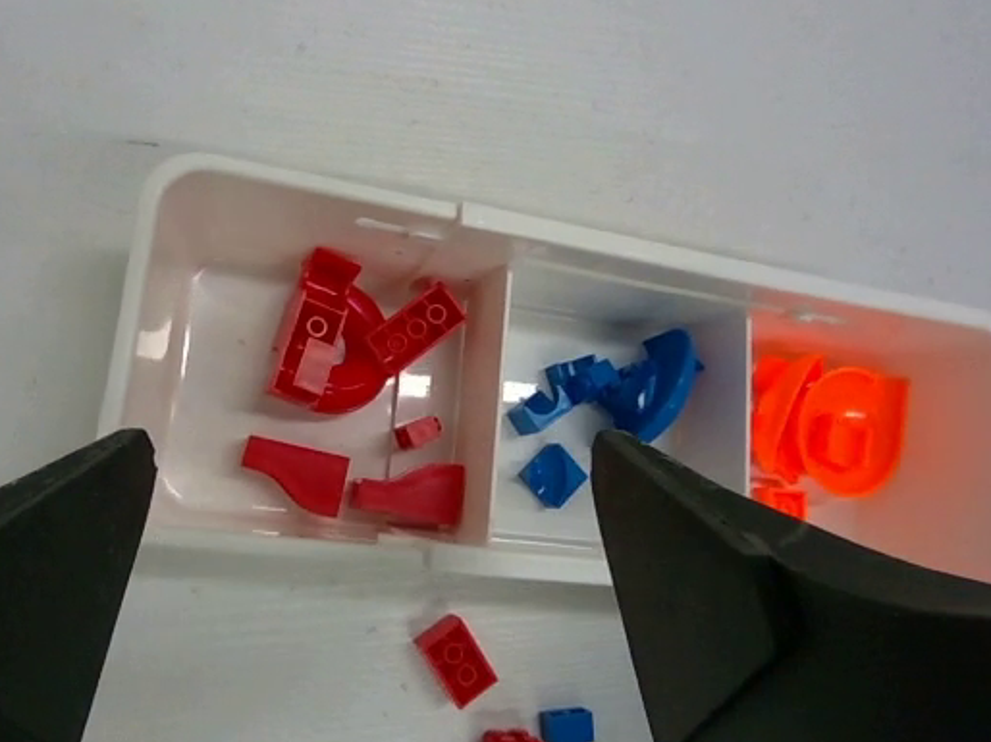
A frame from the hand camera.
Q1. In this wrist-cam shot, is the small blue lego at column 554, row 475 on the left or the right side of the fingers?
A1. right

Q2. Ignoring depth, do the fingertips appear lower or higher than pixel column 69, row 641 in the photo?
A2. higher

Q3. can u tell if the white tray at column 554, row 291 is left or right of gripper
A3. right

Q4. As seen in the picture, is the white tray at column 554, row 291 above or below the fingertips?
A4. above

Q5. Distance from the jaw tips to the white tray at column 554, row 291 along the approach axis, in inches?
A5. 3.7 inches

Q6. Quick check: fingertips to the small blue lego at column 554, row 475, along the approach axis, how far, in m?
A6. 0.050 metres

